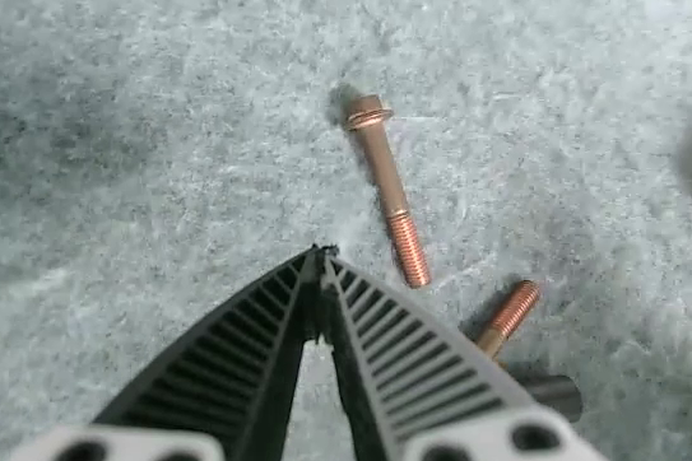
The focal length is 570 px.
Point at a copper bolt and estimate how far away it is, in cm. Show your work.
Pixel: (365, 111)
Opposite edges: (364, 97), (406, 282)
Apparent size = √((406 − 364)² + (282 − 97)²) = 190 px
Real size ≈ 7.2 cm
Depth = focal length × real size / apparent size = 570 × 7.2 / 190 = 21.6 cm
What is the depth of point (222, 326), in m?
0.103
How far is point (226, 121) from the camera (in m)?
0.210
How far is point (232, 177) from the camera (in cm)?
20.5
